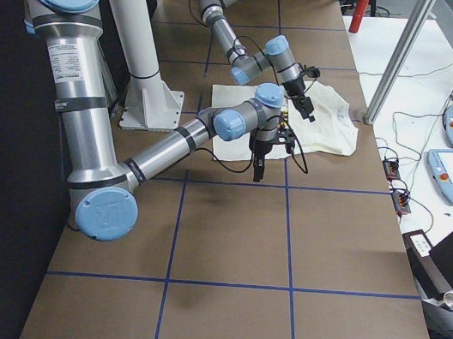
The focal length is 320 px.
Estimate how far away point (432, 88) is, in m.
1.755
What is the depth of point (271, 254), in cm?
107.4
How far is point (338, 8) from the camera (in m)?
2.055
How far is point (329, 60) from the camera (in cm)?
172.7
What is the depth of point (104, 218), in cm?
61.9
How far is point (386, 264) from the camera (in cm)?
105.6
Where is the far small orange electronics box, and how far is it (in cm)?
(390, 167), 138.0 cm
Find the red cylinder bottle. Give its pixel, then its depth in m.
(363, 3), 1.946 m
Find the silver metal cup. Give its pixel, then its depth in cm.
(451, 298), 106.8 cm
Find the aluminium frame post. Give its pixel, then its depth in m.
(420, 13), 1.038 m
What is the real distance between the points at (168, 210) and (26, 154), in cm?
48.2
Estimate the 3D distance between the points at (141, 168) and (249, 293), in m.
0.513
